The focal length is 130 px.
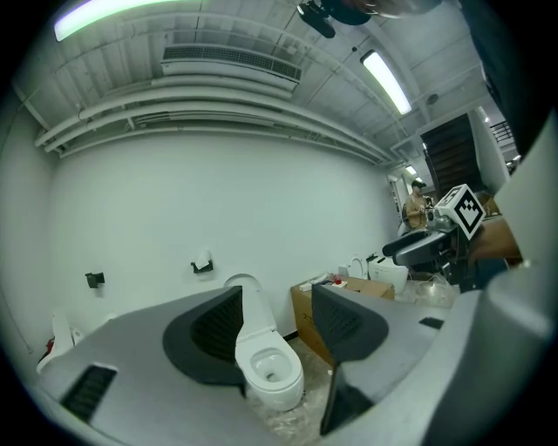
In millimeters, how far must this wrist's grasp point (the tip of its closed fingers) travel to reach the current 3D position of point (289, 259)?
1356

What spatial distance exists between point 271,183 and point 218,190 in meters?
0.588

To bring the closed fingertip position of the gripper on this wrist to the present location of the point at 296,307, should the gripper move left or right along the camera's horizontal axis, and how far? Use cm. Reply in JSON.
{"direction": "right", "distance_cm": 18.3}

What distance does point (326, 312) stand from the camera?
7.5 cm

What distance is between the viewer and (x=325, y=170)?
1.911 metres

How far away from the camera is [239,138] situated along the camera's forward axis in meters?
1.396

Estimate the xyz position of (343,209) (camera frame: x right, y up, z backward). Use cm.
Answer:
(100.7, 21.6, -192.5)

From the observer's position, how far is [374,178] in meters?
2.712

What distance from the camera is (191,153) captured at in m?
1.143

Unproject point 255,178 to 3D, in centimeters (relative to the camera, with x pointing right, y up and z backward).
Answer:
(-24.7, 50.1, -140.1)

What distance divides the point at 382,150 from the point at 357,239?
2.052 meters

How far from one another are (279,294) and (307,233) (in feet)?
2.510

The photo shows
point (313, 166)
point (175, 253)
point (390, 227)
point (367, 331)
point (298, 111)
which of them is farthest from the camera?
point (390, 227)

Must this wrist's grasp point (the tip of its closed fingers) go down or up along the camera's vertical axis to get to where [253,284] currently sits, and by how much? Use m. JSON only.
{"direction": "down", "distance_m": 0.462}

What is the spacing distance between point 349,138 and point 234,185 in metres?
2.020

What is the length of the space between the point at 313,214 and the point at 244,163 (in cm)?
103.3

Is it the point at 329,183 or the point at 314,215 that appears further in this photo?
the point at 329,183

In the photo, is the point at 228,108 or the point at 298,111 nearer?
the point at 228,108

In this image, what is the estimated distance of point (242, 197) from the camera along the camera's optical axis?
1307 millimetres

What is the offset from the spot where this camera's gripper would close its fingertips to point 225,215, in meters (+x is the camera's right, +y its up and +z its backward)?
(-0.514, 0.128, -1.101)

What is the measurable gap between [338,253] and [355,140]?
1.971m

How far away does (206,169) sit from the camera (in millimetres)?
1192

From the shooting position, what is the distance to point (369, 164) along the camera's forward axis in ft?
8.979

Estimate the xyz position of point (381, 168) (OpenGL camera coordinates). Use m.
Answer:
(3.008, 1.604, -3.113)

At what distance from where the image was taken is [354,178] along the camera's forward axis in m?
2.260

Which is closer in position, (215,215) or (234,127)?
(215,215)

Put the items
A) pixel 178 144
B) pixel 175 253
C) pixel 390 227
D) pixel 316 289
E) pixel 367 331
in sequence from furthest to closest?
pixel 390 227 > pixel 178 144 > pixel 175 253 > pixel 316 289 > pixel 367 331
